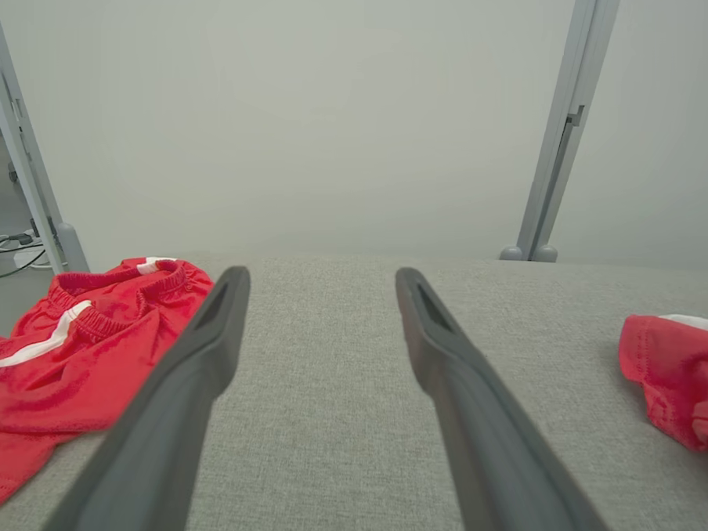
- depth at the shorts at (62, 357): 27.5cm
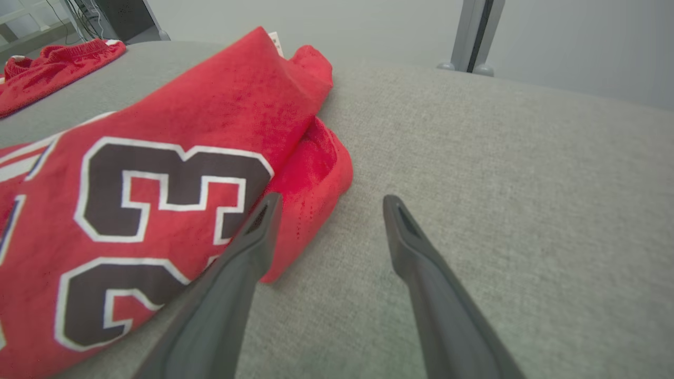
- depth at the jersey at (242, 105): 12.5cm
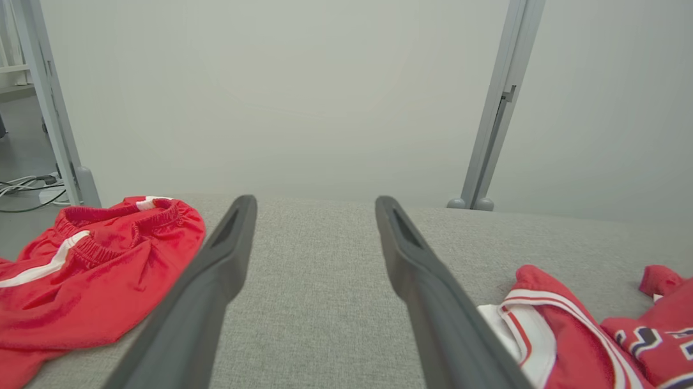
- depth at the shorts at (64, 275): 24.1cm
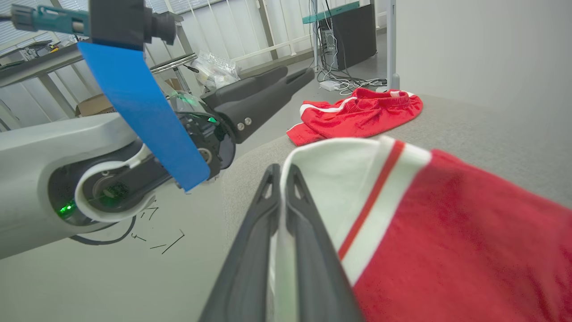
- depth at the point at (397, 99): 39.6cm
